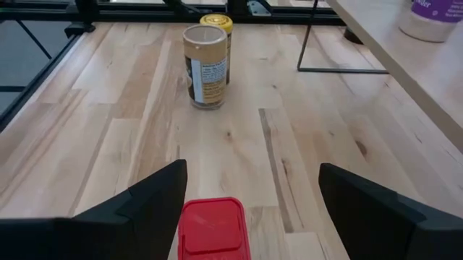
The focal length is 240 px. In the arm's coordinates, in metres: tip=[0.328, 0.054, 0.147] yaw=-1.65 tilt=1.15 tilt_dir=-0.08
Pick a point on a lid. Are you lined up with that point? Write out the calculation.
Lid: pixel (214, 19)
Going straight down, the gripper lands at: (245, 236)
Error right in the image ≈ -0.039 m
Error up in the image ≈ 0.297 m
Image right, in the arm's axes = (cos(yaw), sin(yaw)) = (cos(-1.65), sin(-1.65)) = (-0.079, -0.997)
Image up, in the arm's axes = (-sin(yaw), cos(yaw)) = (0.997, -0.079)
Move = error right × image right + error up × image up = -0.039 × (-0.079, -0.997) + 0.297 × (0.997, -0.079) = (0.299, 0.015) m
Target = tip + move = (0.328, 0.054) + (0.299, 0.015) = (0.627, 0.069) m
Length of the move = √(0.299² + 0.015²) = 0.299 m
Lined up (within 0.02 m)? 0.299 ≥ 0.02, so no
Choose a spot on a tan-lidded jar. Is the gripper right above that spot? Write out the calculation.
Tan-lidded jar: pixel (205, 37)
Going straight down, the gripper lands at: (245, 236)
Error right in the image ≈ -0.047 m
Error up in the image ≈ 0.242 m
Image right, in the arm's axes = (cos(yaw), sin(yaw)) = (cos(-1.65), sin(-1.65)) = (-0.079, -0.997)
Image up, in the arm's axes = (-sin(yaw), cos(yaw)) = (0.997, -0.079)
Move = error right × image right + error up × image up = -0.047 × (-0.079, -0.997) + 0.242 × (0.997, -0.079) = (0.245, 0.028) m
Target = tip + move = (0.328, 0.054) + (0.245, 0.028) = (0.573, 0.082) m
Length of the move = √(0.245² + 0.028²) = 0.247 m
Lined up (within 0.02 m)? 0.247 ≥ 0.02, so no
